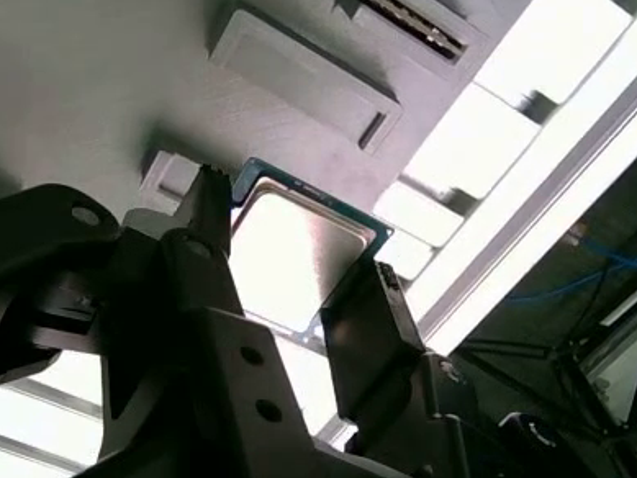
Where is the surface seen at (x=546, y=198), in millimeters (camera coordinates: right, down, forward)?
(82, -14, 248)

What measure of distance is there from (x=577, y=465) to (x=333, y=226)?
0.237 ft

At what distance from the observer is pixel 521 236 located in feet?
0.83

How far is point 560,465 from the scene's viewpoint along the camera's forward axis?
0.361 ft

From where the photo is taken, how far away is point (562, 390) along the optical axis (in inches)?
50.11

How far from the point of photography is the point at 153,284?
0.11m

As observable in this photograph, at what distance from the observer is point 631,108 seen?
0.763ft

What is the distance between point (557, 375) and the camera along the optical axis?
51.32 inches

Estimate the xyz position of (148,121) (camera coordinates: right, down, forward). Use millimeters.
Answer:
(-54, -37, 205)

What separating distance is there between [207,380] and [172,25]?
13.8cm

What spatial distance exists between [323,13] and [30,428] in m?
0.22

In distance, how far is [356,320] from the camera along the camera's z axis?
6.21 inches

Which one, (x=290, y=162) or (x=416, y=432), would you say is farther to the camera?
(x=290, y=162)

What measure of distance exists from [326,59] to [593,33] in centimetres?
8.7

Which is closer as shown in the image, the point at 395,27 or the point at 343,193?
the point at 395,27

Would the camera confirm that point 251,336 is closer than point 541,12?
Yes

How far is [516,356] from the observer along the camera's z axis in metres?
1.37

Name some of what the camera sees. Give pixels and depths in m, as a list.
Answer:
- chip (300, 249): 0.158 m
